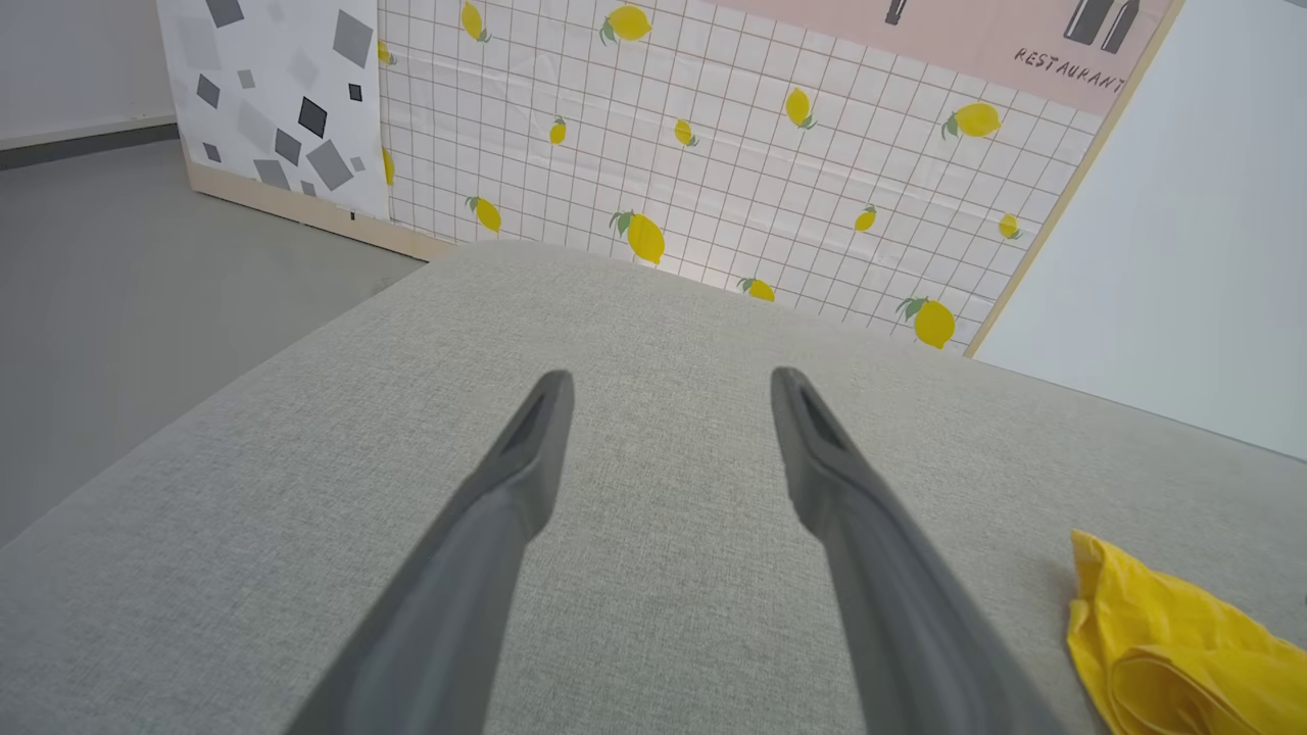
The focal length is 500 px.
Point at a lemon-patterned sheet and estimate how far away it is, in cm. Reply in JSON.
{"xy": [678, 136], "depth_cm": 89.3}
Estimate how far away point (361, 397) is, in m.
0.28
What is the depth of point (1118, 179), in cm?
91.9
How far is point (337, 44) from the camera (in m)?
0.93
